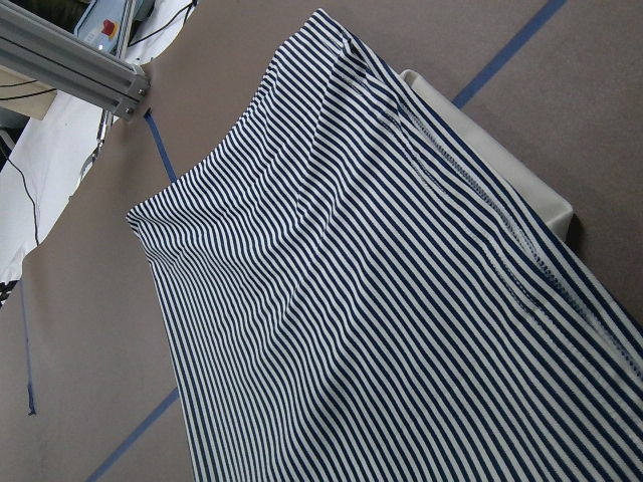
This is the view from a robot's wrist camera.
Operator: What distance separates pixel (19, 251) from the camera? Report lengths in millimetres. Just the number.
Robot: 1124
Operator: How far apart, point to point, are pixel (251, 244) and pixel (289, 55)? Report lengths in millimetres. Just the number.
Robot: 178
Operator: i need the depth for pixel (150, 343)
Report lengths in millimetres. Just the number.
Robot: 496
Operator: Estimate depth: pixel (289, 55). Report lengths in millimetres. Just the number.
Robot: 429
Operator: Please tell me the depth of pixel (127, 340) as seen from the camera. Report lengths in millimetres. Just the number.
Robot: 527
